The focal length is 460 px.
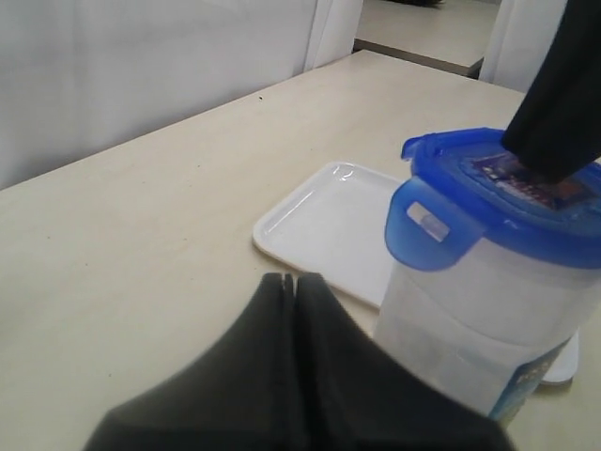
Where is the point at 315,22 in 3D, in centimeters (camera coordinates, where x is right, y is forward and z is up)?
(2.9, 82.7, 32.4)

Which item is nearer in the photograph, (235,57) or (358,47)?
(235,57)

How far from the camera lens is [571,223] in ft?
0.477

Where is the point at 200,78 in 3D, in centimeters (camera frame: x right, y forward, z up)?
(-13.0, 61.6, 16.7)

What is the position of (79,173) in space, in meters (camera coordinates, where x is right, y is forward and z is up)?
(-0.216, 0.459, 0.030)

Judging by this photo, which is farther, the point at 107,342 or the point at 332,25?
the point at 332,25

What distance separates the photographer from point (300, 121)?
0.642m

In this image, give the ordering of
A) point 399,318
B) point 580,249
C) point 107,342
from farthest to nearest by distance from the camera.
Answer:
point 107,342 → point 399,318 → point 580,249

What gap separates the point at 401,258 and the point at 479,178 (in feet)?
0.129

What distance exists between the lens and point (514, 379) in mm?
175

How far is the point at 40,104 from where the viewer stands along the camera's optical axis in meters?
0.433

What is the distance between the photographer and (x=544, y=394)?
0.992ft

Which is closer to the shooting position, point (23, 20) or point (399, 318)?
point (399, 318)

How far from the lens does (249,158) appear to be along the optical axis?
532 mm

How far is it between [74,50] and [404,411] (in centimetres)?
47.7

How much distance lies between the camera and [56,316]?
30.8 cm

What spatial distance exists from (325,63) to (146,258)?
650 millimetres

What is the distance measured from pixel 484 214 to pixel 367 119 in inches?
21.55

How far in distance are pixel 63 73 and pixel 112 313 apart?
254mm

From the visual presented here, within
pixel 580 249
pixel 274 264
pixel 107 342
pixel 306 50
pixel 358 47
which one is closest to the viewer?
pixel 580 249

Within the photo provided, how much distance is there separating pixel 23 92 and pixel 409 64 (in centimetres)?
76.2

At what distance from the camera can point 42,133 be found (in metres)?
0.446

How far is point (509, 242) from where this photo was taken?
14.3cm
